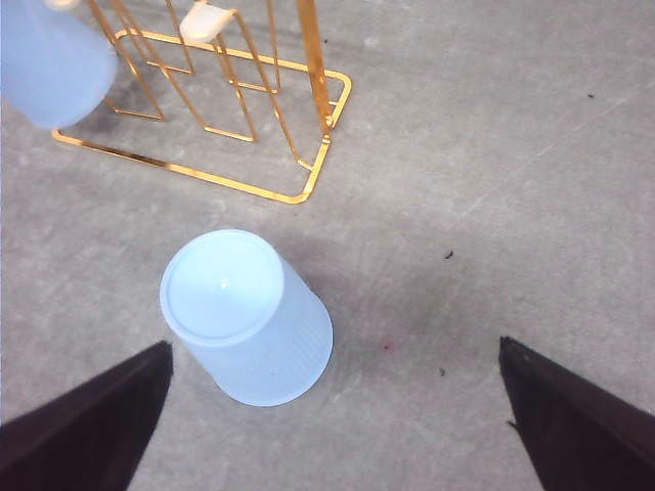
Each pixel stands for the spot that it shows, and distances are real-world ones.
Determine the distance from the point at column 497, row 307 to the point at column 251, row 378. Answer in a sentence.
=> A straight line from the point at column 497, row 307 to the point at column 251, row 378 would be 16.6 centimetres long.
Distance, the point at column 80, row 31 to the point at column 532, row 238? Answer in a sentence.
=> The vector from the point at column 80, row 31 to the point at column 532, row 238 has a length of 34.5 centimetres.
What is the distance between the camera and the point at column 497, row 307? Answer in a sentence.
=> The point at column 497, row 307 has a depth from the camera of 30.4 centimetres.
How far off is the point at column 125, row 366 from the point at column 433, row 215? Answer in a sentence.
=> The 3D distance between the point at column 433, row 215 and the point at column 125, row 366 comes to 26.3 centimetres.
